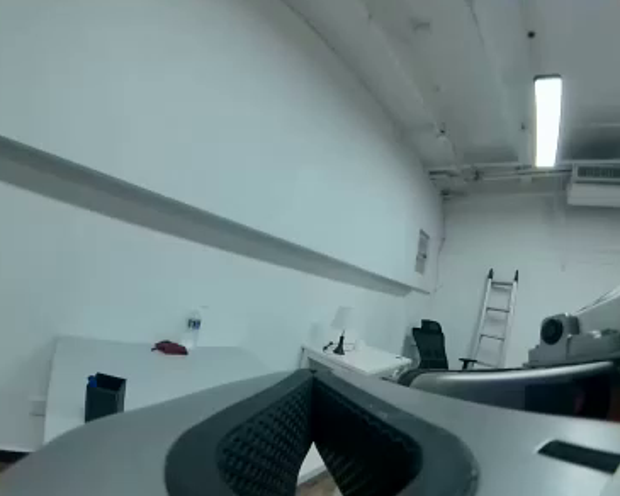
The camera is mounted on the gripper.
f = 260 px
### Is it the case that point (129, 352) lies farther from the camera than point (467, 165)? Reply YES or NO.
NO

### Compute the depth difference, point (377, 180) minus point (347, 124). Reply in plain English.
The depth of point (377, 180) minus the depth of point (347, 124) comes out to 37 centimeters.

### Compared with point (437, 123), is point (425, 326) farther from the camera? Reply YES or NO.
YES

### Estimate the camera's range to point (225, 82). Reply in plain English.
The estimated depth of point (225, 82) from the camera is 109 centimeters.

